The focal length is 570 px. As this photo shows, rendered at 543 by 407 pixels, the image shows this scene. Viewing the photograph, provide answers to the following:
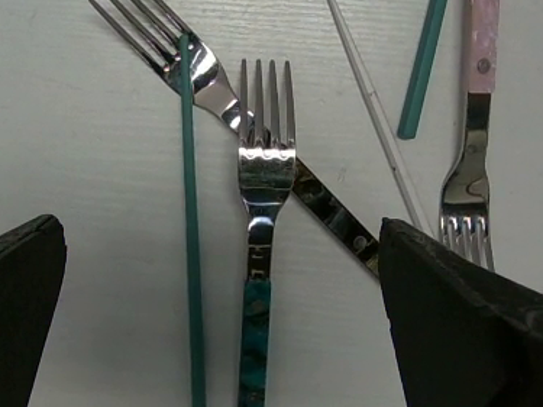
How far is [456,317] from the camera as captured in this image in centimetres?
9.8

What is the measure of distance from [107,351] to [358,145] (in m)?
0.15

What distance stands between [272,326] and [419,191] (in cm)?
9.4

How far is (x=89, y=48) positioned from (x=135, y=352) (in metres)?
0.14

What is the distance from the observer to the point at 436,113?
26.4 cm

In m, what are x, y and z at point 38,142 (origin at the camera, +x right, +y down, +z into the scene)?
(-0.103, -0.027, 0.245)

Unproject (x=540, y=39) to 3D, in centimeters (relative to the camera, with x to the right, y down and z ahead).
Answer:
(12.4, -7.6, 26.4)

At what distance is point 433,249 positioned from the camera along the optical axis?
11.9 centimetres

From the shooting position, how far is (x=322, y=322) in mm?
277

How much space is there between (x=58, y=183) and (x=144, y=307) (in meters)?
0.07

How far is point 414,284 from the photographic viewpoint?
121 mm

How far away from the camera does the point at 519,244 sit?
28.2cm

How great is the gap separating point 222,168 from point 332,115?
5.6 centimetres

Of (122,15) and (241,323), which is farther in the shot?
(241,323)

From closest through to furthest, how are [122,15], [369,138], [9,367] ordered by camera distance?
[9,367], [122,15], [369,138]

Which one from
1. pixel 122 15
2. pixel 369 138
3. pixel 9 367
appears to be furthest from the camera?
pixel 369 138

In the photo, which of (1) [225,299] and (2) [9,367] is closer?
(2) [9,367]

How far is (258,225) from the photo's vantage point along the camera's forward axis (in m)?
0.25

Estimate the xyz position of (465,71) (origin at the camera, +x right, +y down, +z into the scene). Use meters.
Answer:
(0.087, -0.059, 0.256)

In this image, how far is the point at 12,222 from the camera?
0.820 feet

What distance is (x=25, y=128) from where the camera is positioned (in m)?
0.24
